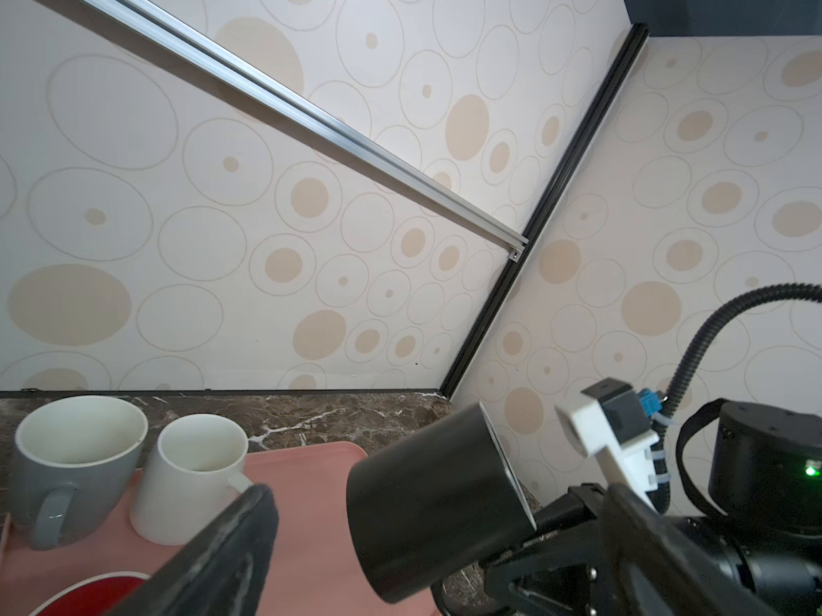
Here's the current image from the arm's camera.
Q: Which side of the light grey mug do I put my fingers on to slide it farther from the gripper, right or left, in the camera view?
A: Right.
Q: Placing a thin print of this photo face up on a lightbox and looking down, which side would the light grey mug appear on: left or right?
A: Left.
